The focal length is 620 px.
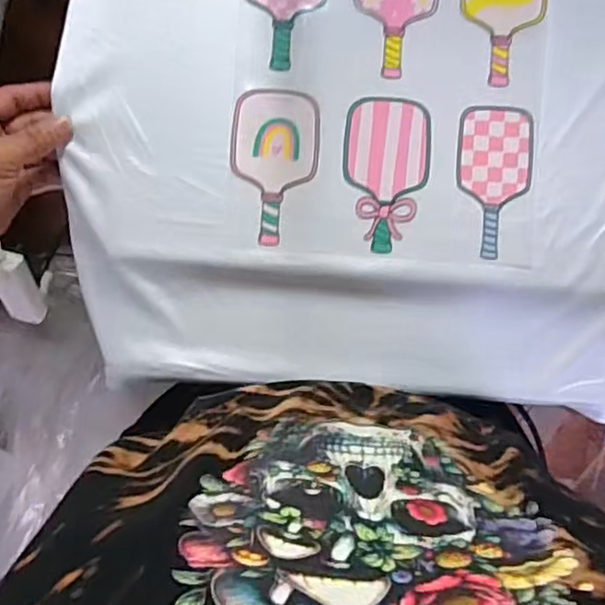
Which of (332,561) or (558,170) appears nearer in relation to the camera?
(332,561)

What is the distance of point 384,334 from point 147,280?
18.9 centimetres

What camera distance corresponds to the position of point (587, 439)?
4.730 feet

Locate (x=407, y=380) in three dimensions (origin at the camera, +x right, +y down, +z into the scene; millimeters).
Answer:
(83, 59, 503)

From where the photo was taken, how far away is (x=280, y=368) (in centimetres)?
50.1

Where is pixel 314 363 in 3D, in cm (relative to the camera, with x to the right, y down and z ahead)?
(1.0, 4.5, 50.0)

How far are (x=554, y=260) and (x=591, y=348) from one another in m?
0.08

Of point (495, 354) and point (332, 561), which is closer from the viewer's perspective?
point (332, 561)

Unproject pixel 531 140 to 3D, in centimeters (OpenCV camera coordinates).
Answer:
(17.9, -12.8, 47.3)

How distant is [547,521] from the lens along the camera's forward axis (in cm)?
29.1

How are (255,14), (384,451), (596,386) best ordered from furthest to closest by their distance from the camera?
(596,386), (255,14), (384,451)

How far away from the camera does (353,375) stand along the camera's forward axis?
19.76 inches

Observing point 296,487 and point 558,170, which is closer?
point 296,487

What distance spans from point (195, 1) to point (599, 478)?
1.42 meters

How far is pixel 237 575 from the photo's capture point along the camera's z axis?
23.4cm

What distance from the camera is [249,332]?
49.2 cm

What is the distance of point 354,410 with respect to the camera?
0.41 meters

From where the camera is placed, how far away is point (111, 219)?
0.47 metres

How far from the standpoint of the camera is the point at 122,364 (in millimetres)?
491

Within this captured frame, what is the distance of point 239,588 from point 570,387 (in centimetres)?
36.3

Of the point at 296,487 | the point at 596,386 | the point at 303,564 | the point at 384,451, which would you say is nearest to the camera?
the point at 303,564

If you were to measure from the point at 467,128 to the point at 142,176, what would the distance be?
0.835 feet

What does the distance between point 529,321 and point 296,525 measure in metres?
0.29
